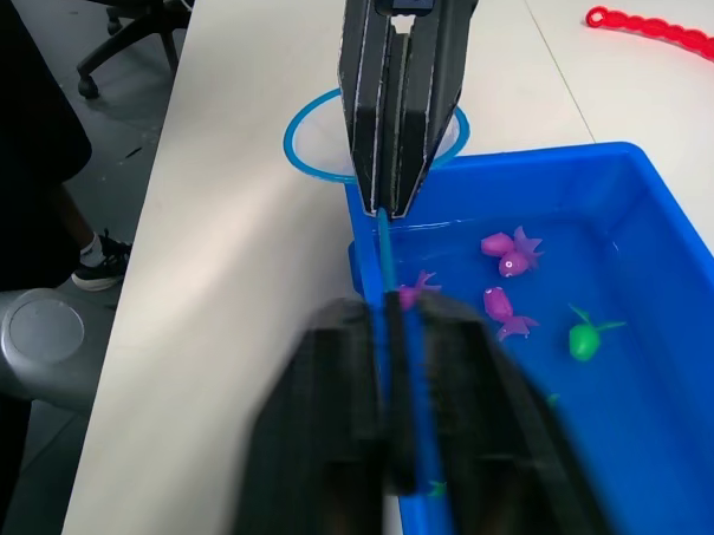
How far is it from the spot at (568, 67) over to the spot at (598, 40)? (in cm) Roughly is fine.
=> Straight line: 6 centimeters.
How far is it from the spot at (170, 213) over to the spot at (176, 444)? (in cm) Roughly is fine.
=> Straight line: 17 centimeters.
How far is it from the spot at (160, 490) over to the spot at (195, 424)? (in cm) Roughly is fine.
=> Straight line: 4 centimeters.
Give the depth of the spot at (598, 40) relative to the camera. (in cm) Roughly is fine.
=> Roughly 47 centimeters.
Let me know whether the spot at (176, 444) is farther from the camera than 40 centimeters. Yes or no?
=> no
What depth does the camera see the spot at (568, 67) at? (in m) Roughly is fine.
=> It's 0.45 meters away.
